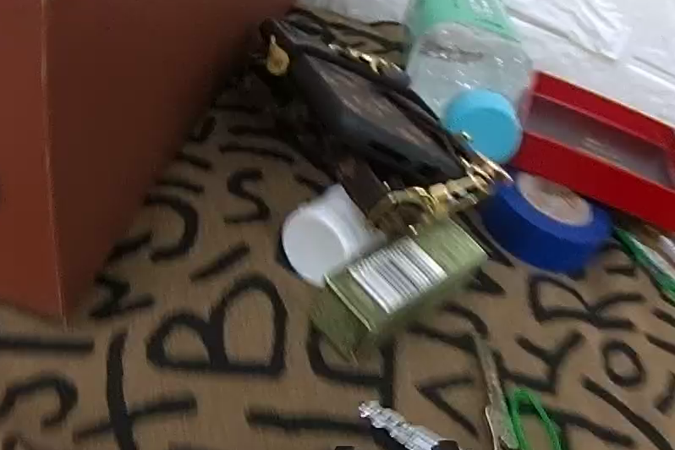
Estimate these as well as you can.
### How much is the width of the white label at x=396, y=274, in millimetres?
Roughly 19 millimetres.

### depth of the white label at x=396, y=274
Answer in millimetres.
Looks like 198 millimetres.

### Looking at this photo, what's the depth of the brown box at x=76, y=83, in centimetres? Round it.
Estimated at 13 centimetres.

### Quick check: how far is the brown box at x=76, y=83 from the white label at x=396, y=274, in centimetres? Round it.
I'd say 11 centimetres.

